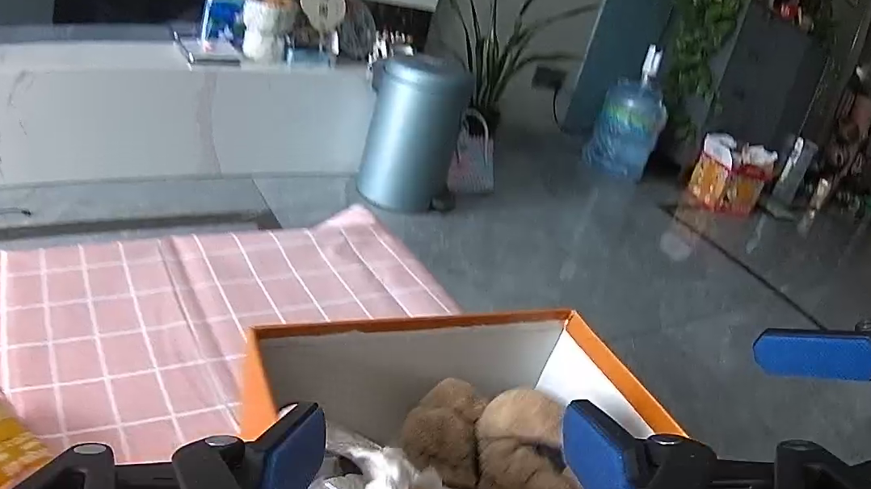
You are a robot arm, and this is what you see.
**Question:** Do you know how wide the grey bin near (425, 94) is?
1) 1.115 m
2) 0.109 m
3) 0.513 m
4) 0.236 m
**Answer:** 4)

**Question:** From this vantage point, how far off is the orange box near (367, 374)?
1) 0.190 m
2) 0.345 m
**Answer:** 2)

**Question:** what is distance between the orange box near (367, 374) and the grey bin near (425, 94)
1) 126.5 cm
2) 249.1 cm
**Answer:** 1)

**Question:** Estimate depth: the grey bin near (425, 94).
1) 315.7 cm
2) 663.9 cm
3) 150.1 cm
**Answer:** 3)

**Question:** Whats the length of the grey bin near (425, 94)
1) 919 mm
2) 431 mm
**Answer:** 2)

